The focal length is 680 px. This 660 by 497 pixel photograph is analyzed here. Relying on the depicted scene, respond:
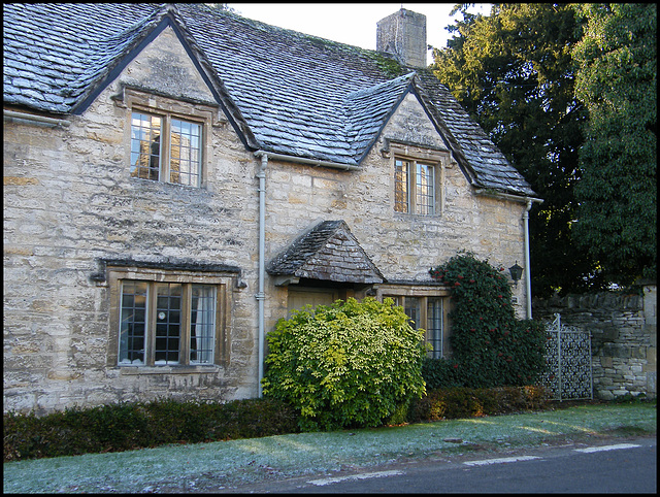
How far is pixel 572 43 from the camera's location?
20234 millimetres

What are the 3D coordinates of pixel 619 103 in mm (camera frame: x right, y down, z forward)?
(7289, -3651, 17031)

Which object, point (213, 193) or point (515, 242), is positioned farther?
point (515, 242)

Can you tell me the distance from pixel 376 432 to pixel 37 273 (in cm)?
595

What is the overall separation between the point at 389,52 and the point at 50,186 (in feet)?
46.6

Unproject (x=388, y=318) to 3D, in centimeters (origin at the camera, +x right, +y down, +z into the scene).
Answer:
(103, 123, 1193)

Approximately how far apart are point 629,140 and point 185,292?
11488 mm

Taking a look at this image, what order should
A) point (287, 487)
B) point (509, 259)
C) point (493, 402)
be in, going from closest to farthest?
point (287, 487)
point (493, 402)
point (509, 259)

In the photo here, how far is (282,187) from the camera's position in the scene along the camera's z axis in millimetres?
13414

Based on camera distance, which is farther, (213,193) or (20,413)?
(213,193)

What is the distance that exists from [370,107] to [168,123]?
536 cm

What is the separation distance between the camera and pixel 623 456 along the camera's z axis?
9016mm

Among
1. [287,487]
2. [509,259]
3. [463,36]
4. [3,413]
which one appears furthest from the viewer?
[463,36]

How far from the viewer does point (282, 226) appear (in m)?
13.3

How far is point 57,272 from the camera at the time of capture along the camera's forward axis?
35.0 ft

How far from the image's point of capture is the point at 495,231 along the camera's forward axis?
54.3ft

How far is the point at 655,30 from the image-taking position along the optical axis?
1650 cm

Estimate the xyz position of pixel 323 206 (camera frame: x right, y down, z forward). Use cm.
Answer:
(-14, -86, 1392)

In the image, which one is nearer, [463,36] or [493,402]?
[493,402]

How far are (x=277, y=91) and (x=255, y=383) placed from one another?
22.5 feet

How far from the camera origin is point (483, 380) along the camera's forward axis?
48.9ft

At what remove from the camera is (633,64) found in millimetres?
16766

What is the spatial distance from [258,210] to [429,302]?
4871mm
